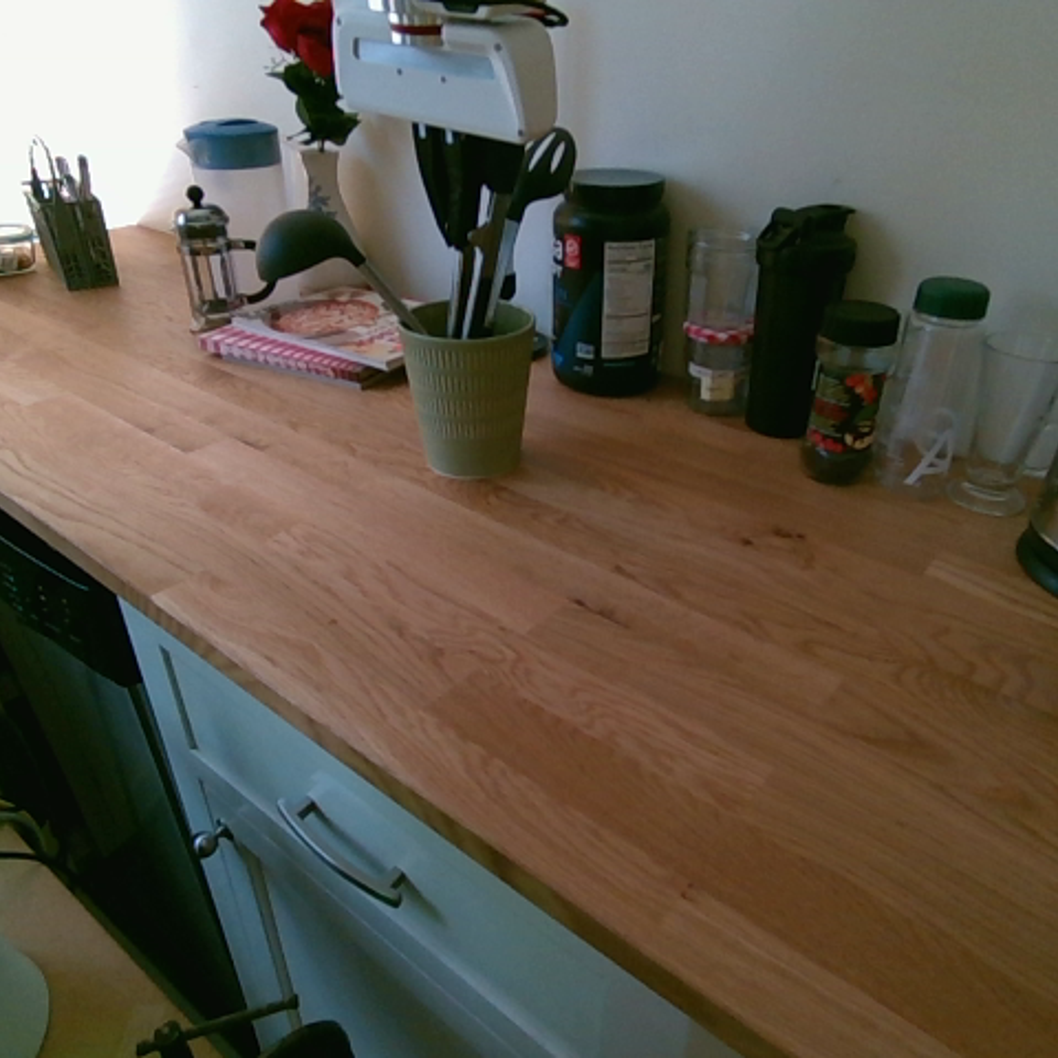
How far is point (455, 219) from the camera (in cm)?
70.5
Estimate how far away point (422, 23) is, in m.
0.602
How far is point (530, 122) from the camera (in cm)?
60.2
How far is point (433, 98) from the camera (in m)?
0.642
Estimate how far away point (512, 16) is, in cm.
57.3
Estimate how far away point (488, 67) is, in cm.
59.9
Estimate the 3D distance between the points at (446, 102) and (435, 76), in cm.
1.9
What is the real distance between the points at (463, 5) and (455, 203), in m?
0.155
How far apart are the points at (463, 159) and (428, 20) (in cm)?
10.0
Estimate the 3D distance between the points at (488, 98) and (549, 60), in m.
0.049
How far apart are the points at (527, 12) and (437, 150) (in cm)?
13.2
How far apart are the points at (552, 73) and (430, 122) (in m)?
0.115
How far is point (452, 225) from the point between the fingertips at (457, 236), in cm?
2.0
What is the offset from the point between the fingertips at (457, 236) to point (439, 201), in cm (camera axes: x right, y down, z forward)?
-1.2, -2.0, -2.5
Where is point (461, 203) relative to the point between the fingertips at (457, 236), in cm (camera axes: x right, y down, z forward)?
0.7, -1.7, -3.0
